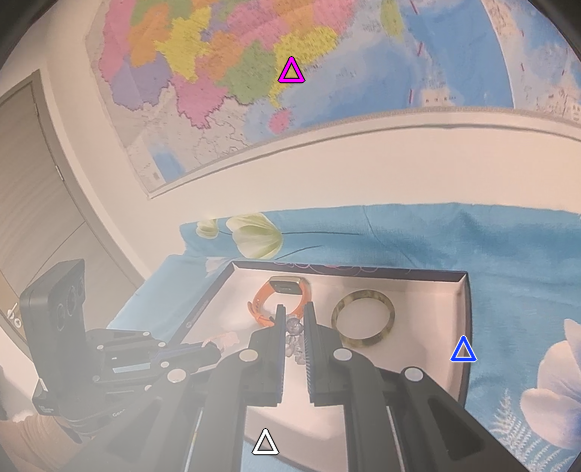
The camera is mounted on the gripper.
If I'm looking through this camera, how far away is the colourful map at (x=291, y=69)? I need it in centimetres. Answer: about 21.5 cm
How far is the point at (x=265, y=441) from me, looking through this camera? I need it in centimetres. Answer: about 13.4 cm
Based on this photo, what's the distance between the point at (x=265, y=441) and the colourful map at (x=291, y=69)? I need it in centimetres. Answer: about 37.1 cm
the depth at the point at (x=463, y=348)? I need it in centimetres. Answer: about 12.4 cm
